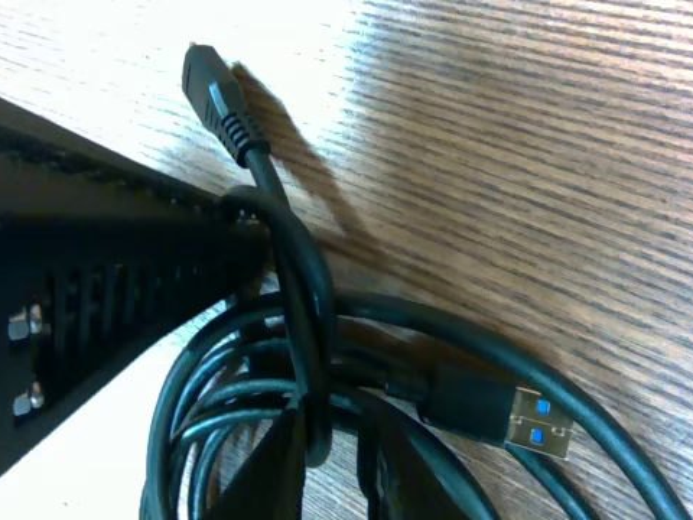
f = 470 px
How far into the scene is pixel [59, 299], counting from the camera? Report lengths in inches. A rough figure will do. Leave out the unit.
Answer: 3
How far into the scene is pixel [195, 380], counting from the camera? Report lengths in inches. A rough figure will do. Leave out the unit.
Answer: 5
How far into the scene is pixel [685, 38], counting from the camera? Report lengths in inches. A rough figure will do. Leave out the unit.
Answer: 4
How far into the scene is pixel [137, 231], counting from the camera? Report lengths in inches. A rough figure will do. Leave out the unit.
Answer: 3
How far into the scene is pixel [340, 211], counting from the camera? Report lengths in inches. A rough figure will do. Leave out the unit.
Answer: 5
